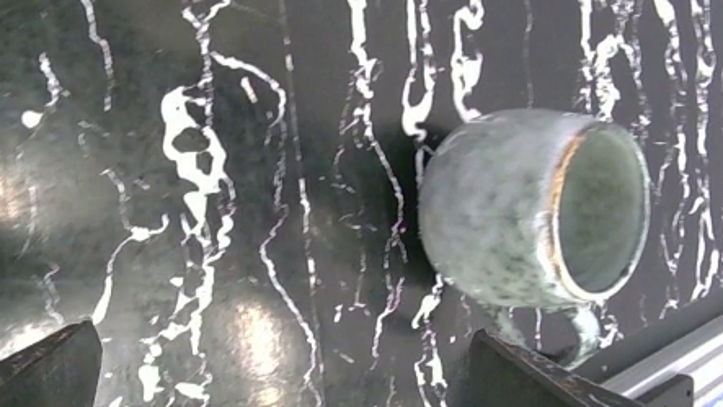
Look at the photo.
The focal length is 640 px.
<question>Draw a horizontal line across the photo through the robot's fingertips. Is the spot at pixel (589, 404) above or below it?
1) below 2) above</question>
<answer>1</answer>
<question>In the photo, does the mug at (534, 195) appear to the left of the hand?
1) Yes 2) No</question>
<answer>2</answer>
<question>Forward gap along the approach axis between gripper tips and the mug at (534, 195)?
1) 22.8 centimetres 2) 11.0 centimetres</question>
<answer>2</answer>
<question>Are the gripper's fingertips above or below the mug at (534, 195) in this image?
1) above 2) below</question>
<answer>2</answer>
